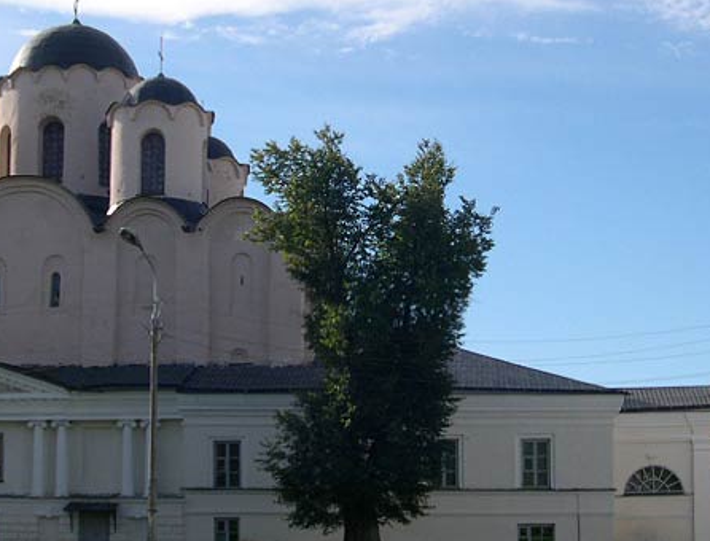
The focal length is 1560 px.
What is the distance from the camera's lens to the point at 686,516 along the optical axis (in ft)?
159

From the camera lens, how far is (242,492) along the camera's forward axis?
42724 millimetres

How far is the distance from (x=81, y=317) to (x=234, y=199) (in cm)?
586

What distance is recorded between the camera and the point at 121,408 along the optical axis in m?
42.7

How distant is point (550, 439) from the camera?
143 feet

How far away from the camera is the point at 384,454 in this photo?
123 ft

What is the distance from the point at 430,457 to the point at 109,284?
1402cm

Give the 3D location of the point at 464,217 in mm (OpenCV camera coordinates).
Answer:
(2687, -1314, 38499)

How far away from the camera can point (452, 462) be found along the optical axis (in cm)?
4369

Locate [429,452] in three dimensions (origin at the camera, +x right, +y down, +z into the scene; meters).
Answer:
(1.78, 4.37, 37.82)

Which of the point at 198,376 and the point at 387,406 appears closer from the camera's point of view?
the point at 387,406

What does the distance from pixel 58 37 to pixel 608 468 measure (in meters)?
23.5

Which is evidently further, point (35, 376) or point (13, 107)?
point (13, 107)

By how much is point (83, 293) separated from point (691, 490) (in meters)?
19.7

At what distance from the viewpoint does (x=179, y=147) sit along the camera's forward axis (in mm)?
49806

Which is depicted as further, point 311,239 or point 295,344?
point 295,344

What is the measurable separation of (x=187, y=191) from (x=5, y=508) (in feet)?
40.0

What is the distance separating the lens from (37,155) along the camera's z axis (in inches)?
2023

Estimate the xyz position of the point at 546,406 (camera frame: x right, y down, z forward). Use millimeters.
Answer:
(5329, 3775, 43654)

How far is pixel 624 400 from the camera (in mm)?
48341

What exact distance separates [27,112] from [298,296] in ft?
36.4
